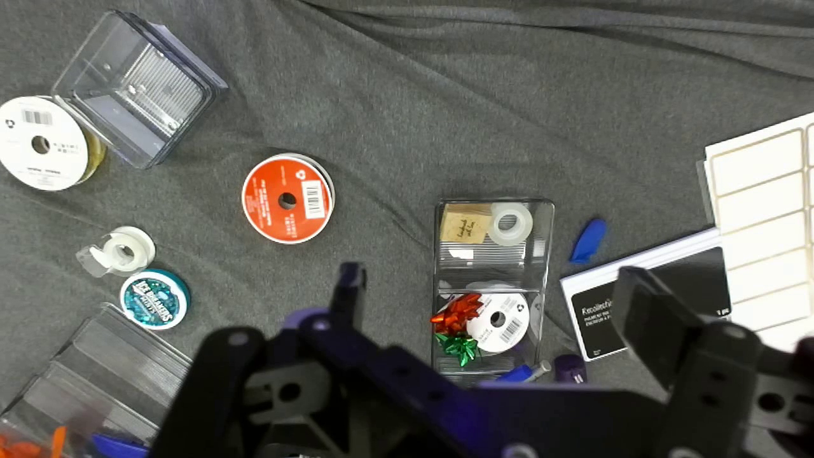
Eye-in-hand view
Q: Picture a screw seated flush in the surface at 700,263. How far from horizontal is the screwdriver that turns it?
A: 88°.
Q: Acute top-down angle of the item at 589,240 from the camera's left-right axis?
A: 72°.
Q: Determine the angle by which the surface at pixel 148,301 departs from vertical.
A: 87°.
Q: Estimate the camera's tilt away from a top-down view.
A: 19°.
